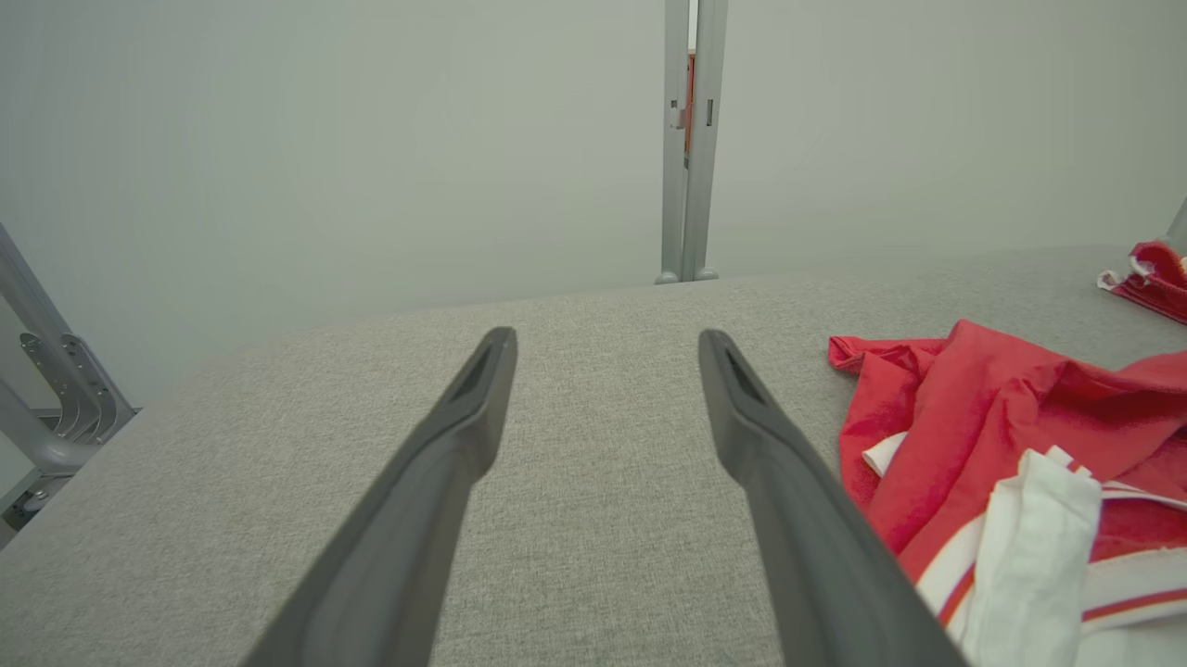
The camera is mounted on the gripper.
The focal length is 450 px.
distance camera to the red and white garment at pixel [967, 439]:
8.2 inches
